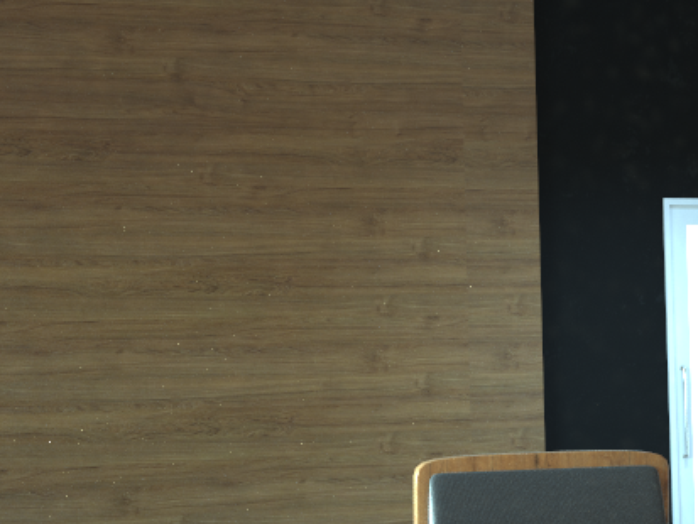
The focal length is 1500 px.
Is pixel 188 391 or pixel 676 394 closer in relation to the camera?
pixel 188 391

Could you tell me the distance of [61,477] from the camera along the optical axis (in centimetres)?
736

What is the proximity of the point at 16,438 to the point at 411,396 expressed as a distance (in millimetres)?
2010

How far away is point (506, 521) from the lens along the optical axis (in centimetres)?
217

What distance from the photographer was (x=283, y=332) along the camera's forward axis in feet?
25.2

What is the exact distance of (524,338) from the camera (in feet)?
26.3

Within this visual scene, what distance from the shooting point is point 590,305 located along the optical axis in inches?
323

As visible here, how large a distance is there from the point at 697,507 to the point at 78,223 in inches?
147

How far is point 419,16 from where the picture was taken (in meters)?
7.99

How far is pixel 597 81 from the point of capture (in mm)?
8325

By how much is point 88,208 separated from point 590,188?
9.02 ft

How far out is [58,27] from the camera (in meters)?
7.51

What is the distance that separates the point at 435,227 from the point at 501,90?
2.76ft

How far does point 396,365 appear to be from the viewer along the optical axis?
25.6ft

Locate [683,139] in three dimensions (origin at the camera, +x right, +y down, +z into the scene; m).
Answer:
(1.90, -0.70, 8.43)

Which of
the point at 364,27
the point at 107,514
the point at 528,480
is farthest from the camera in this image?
the point at 364,27

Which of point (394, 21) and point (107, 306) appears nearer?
point (107, 306)

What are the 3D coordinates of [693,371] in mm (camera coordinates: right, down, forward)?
(1945, 615, 8372)

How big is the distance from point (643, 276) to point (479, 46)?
5.18 feet

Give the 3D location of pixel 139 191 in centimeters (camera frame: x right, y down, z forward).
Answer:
(-105, -35, 755)

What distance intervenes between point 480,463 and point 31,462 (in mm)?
5455

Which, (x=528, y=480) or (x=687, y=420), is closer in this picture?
(x=528, y=480)

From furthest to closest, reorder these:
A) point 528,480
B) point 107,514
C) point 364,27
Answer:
1. point 364,27
2. point 107,514
3. point 528,480
